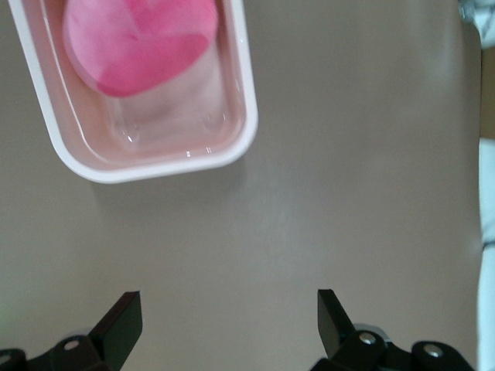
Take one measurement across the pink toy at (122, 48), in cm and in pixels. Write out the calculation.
Actual size: about 17.5 cm
Endpoints: (65, 48), (207, 48)
Size in the image = 207 - 65 = 142 px
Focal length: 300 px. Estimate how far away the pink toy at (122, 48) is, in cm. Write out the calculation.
Distance from the camera = focal length * actual size / size in the image = 300 * 17.5 / 142 = 37.0 cm
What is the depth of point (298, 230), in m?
0.537
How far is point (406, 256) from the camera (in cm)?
56.9
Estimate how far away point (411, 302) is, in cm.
59.1
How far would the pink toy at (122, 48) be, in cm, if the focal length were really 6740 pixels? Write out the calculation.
Distance from the camera = focal length * actual size / size in the image = 6740 * 17.5 / 142 = 830.6 cm
